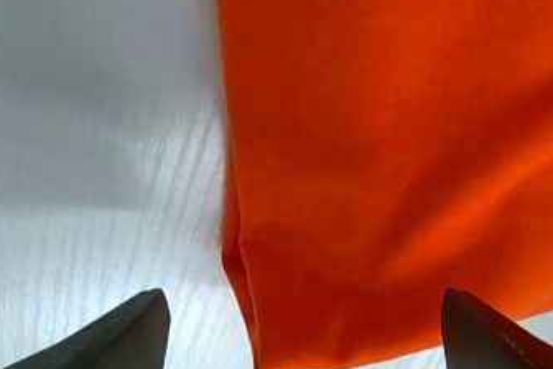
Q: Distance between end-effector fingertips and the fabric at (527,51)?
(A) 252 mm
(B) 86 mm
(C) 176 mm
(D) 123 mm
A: B
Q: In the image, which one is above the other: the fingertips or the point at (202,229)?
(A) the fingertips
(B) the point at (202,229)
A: B
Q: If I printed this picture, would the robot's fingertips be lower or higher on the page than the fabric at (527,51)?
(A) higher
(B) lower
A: B
